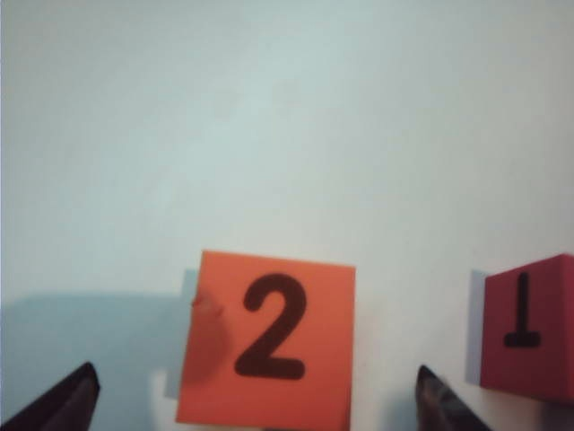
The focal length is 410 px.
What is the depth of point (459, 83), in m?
0.23
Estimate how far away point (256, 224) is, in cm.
18.7
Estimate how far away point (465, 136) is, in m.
0.22
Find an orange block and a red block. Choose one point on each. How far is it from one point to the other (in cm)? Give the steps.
Orange block: at (267, 364), depth ≈ 11.9 cm
Red block: at (529, 298), depth ≈ 16.0 cm
Difference across the image ≈ 10.1 cm
Depth difference = 16.0 − 11.9 = 4.1 cm
Straight-line distance = √(difference across the image² + depth difference²) = √(10.1² + 4.1²) = 10.9 cm
